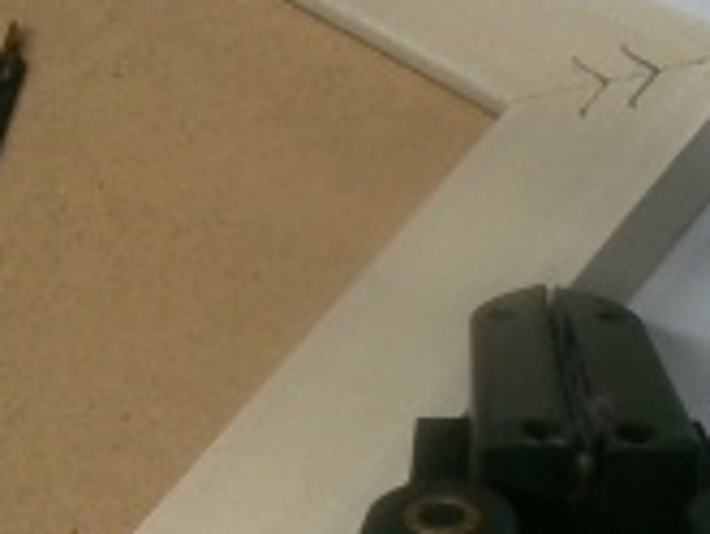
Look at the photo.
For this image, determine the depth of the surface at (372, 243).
It's roughly 5.4 in from the lens.

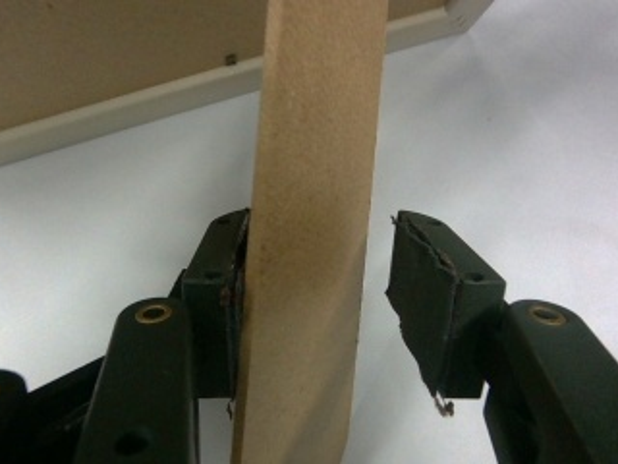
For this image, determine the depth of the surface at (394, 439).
It's roughly 5.2 in from the lens.

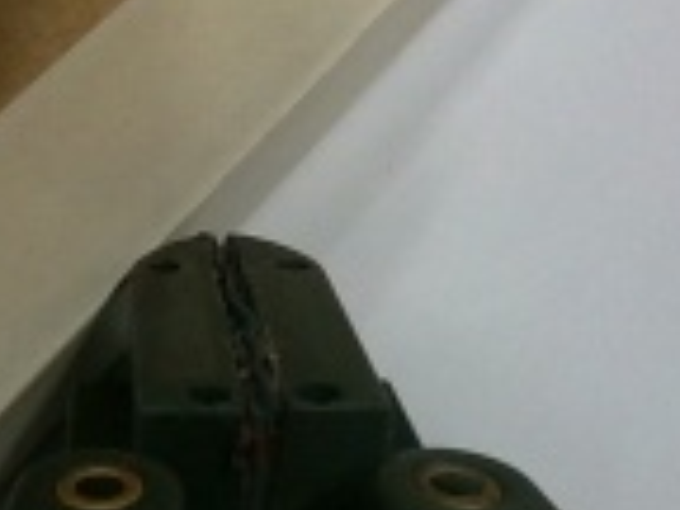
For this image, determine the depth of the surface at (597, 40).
It's roughly 6.4 in from the lens.

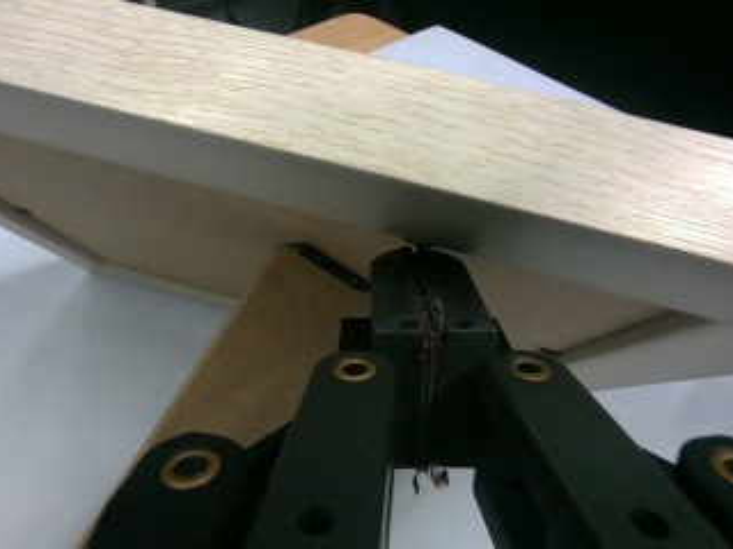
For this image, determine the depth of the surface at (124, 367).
It's roughly 9.5 in from the lens.

